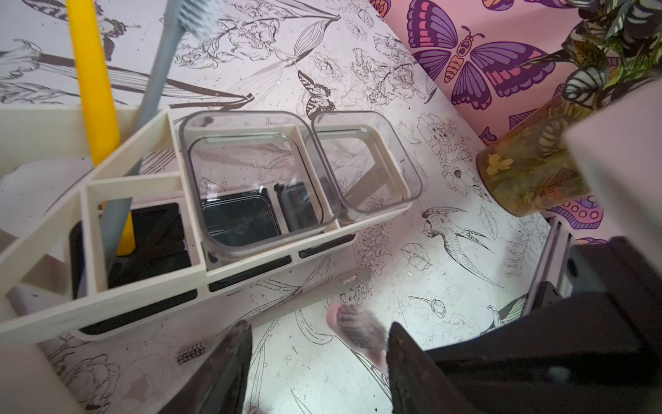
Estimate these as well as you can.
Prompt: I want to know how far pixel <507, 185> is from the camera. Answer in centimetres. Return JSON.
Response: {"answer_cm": 41.7}

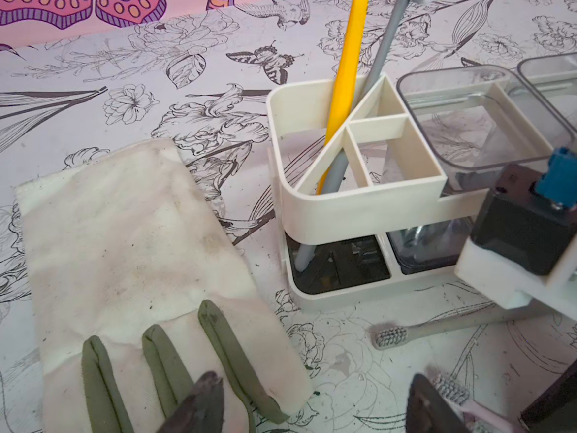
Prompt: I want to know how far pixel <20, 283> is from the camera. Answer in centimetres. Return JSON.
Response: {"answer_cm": 25.3}

